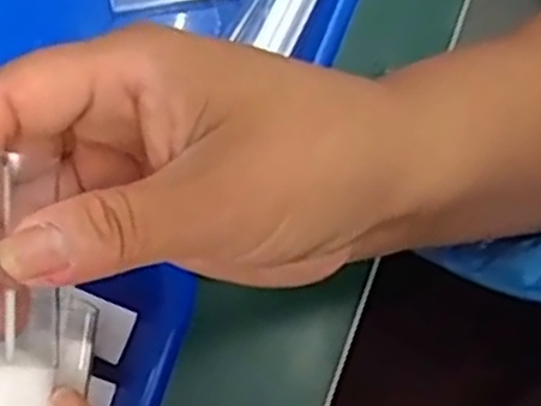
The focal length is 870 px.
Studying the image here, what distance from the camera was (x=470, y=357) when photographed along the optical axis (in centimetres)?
35.1

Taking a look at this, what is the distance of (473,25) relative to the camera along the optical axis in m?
1.381

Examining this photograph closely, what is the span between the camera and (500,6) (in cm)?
138.4

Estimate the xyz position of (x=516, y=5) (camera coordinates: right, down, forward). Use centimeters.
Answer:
(32.0, -26.5, 137.9)

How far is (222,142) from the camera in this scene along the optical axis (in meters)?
0.212

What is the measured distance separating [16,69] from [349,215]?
9.0 cm

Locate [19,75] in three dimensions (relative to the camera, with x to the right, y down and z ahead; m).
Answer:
(-0.061, -0.032, 0.210)

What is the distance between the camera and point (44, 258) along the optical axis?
198 millimetres

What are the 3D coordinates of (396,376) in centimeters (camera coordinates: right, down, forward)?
(5.3, 7.7, 40.2)

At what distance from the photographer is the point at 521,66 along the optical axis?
0.953 feet

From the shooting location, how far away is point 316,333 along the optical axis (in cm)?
36.7

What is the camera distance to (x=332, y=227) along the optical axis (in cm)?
22.5

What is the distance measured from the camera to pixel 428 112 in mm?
249
